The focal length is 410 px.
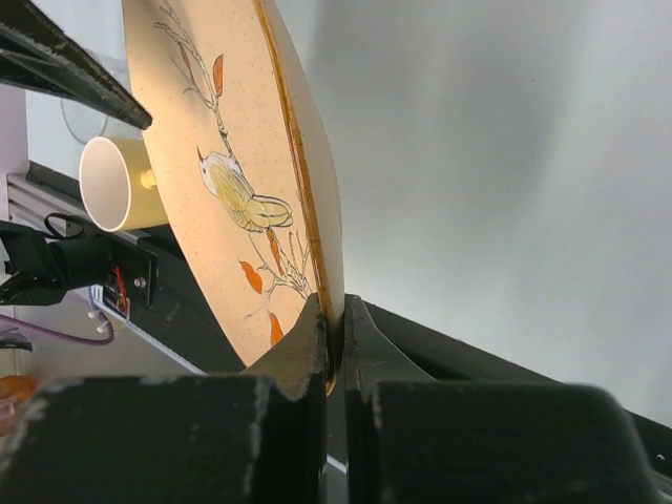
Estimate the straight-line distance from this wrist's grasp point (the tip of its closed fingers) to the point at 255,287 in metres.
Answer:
0.08

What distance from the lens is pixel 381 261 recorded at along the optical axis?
1.097ft

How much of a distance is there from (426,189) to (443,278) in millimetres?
68

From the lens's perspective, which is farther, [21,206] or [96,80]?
[21,206]

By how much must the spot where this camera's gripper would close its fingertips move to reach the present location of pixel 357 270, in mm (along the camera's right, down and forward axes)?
(15, -4, 199)

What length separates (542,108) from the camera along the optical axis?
0.25m

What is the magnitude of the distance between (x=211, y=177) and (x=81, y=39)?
1.475 feet

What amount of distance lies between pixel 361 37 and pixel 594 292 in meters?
0.24

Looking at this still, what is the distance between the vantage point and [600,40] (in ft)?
0.77

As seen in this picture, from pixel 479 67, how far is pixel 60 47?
0.763 ft

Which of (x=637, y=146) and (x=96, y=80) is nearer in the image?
(x=96, y=80)

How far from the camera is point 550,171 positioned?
0.26 metres

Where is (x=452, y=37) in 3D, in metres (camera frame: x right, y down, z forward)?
(0.075, -0.147, 0.275)

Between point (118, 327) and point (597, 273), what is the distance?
57.3 cm

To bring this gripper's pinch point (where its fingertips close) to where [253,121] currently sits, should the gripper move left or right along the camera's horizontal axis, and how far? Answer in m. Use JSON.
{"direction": "left", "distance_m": 0.033}

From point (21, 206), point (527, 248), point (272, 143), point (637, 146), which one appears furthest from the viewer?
point (21, 206)

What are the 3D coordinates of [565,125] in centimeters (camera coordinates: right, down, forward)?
(13.7, -7.9, 24.7)

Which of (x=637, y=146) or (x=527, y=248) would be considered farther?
(x=527, y=248)

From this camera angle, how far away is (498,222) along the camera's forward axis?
0.906ft

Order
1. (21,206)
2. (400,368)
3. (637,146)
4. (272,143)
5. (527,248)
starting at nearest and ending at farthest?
1. (400,368)
2. (272,143)
3. (637,146)
4. (527,248)
5. (21,206)

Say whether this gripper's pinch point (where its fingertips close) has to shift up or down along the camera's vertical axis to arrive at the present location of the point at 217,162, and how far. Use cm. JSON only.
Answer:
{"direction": "up", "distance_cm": 6.3}

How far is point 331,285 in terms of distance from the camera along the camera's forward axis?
118 mm

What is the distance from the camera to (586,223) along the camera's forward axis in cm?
25.2

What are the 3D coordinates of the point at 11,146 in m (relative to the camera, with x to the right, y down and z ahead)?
(-0.543, -0.178, 0.668)

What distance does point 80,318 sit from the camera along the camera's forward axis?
0.62 metres

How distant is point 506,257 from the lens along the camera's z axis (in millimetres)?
279

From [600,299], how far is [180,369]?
45.3cm
